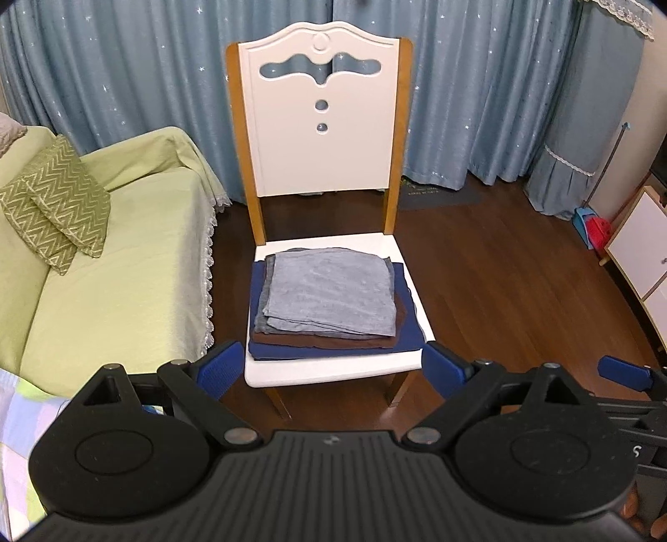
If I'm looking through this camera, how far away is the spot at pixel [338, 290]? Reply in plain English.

22.5 inches, roughly.

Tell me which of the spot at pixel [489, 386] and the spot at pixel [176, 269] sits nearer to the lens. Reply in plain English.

The spot at pixel [489, 386] sits closer.

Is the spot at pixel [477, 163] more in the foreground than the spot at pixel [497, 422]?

no

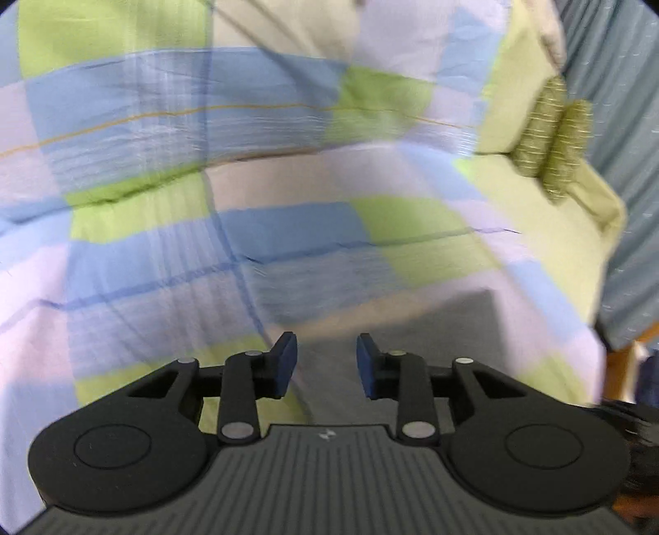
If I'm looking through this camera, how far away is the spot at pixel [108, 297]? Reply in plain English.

8.2 inches, roughly.

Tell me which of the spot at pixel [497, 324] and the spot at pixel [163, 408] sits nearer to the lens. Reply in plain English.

The spot at pixel [163, 408] sits closer.

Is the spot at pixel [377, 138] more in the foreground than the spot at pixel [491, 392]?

no

